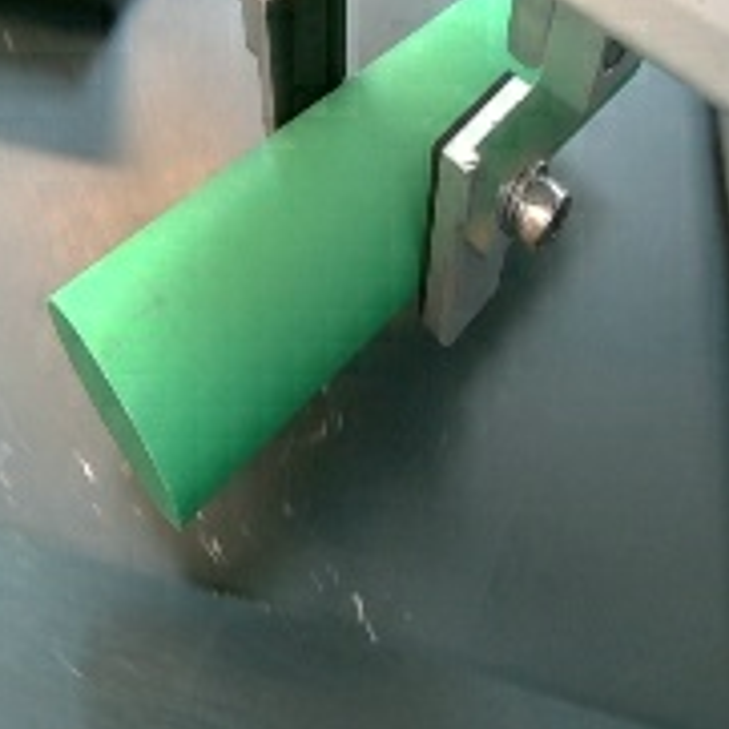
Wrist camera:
Question: What is the depth value of the point at (606, 586)?
[A] 0.145 metres
[B] 0.071 metres
[C] 0.017 metres
[D] 0.035 metres
Answer: [A] 0.145 metres

Question: What is the depth value of the point at (360, 670)?
[A] 0.121 metres
[B] 0.236 metres
Answer: [A] 0.121 metres

Question: What is the depth value of the point at (171, 404)?
[A] 0.114 metres
[B] 0.070 metres
Answer: [A] 0.114 metres

Question: What is the depth value of the point at (50, 392)?
[A] 0.044 metres
[B] 0.067 metres
[C] 0.158 metres
[D] 0.103 metres
Answer: [C] 0.158 metres

Question: What is the depth value of the point at (509, 183)?
[A] 0.274 metres
[B] 0.057 metres
[C] 0.125 metres
[D] 0.026 metres
Answer: [C] 0.125 metres

